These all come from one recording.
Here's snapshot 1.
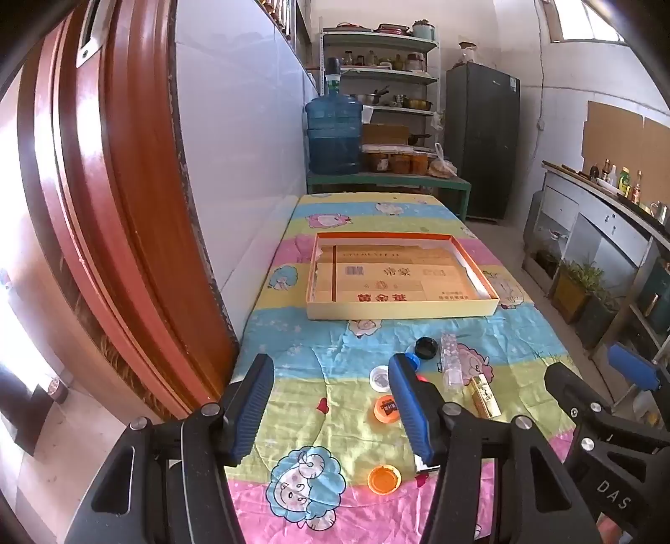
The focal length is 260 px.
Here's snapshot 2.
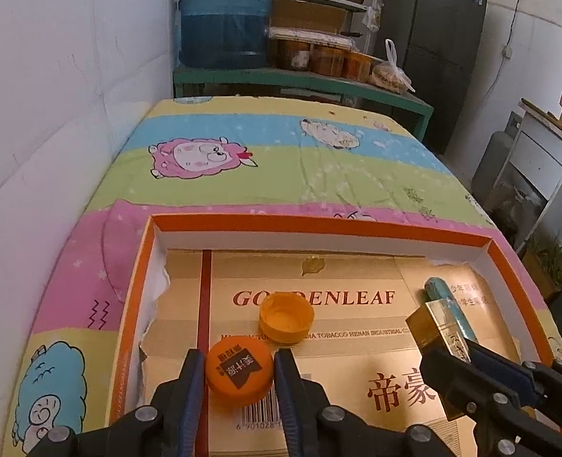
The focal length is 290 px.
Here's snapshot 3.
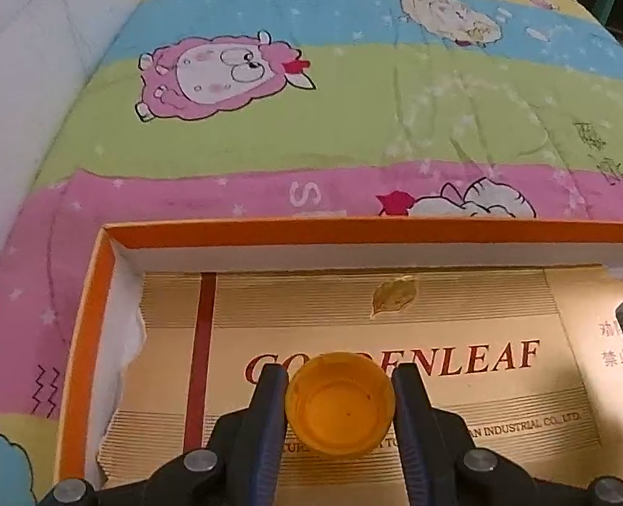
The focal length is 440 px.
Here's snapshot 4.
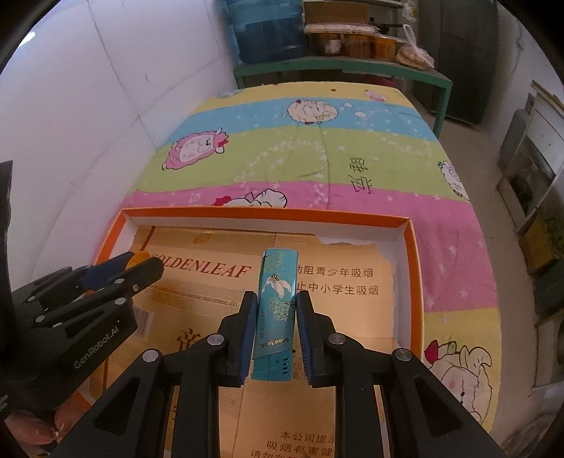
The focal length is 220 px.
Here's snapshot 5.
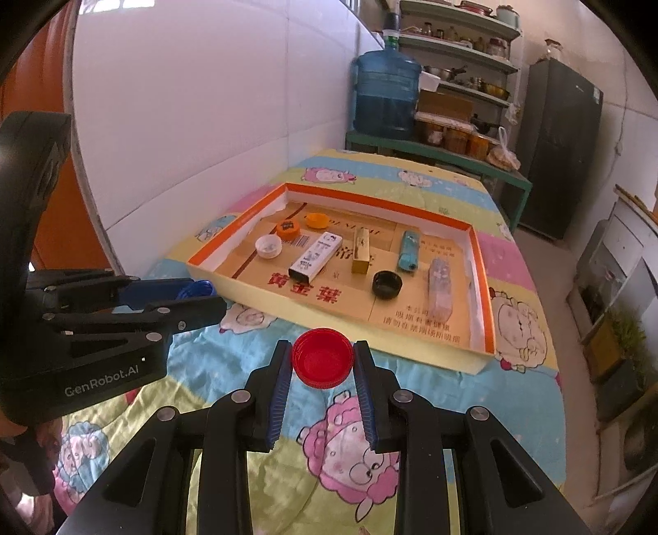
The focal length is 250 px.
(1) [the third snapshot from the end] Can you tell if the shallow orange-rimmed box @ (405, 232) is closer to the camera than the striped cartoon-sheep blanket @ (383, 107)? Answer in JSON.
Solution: {"answer": true}
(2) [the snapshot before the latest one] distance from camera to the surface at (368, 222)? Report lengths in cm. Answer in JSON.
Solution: {"answer_cm": 16.1}
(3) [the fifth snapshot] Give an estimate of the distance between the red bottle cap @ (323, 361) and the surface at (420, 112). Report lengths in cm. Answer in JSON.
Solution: {"answer_cm": 111.0}
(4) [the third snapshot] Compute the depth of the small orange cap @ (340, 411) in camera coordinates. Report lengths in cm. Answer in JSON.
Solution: {"answer_cm": 11.4}
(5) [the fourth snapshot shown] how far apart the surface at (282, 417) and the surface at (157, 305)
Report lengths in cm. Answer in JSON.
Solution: {"answer_cm": 14.1}
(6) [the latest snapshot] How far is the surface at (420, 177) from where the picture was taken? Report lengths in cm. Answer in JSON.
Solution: {"answer_cm": 55.7}
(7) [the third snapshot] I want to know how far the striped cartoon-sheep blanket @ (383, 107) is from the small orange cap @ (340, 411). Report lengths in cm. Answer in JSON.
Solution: {"answer_cm": 18.9}
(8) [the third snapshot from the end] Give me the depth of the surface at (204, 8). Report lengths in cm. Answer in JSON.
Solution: {"answer_cm": 33.5}
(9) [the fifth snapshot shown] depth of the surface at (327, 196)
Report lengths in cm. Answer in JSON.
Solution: {"answer_cm": 37.9}
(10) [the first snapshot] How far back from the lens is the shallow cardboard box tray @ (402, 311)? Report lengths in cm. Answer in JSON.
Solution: {"answer_cm": 35.4}
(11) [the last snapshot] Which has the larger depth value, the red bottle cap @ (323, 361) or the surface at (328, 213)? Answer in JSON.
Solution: {"answer": "surface at (328, 213)"}
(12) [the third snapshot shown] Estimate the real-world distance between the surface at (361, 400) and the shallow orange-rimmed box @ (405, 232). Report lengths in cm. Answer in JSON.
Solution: {"answer_cm": 7.1}
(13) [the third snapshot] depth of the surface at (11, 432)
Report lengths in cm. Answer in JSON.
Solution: {"answer_cm": 13.8}
